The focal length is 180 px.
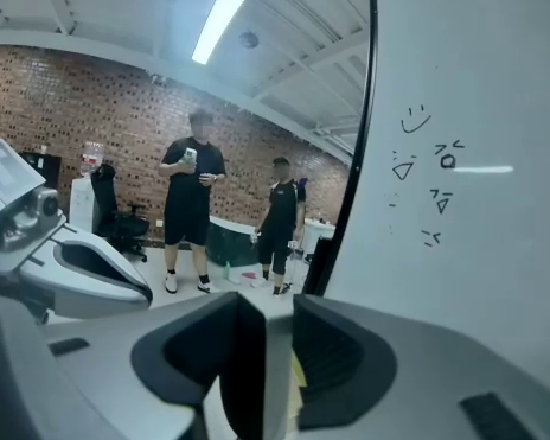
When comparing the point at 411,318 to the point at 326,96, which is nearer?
the point at 411,318

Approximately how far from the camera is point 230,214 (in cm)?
303.7

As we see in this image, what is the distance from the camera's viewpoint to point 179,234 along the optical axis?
1.558 metres

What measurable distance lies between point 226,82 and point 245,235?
2487 mm

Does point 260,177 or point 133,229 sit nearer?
point 133,229

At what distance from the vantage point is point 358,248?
0.227m

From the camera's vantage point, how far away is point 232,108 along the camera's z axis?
8.353 feet

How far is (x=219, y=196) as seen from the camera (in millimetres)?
2837

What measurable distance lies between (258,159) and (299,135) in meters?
1.079

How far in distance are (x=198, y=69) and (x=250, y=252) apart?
298.5 cm

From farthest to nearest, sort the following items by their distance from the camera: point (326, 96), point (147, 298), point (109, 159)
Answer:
point (326, 96) > point (109, 159) > point (147, 298)

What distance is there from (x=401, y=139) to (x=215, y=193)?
2850 mm

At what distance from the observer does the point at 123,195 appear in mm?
1998

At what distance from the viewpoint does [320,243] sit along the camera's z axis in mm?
285

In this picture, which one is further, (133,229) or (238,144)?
(238,144)

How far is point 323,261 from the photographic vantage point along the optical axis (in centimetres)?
28.0

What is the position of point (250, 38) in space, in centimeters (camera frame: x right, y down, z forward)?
(-21.4, -168.1, 117.1)

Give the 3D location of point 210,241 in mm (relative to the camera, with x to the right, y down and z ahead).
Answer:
(-960, 328, 2568)

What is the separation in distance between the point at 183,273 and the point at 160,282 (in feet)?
1.150

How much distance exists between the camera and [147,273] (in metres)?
1.747

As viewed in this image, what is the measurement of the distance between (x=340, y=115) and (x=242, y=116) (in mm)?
1832

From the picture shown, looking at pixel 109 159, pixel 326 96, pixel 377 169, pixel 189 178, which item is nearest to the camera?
pixel 377 169

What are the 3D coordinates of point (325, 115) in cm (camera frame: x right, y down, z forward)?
(99.8, -200.6, 305.6)
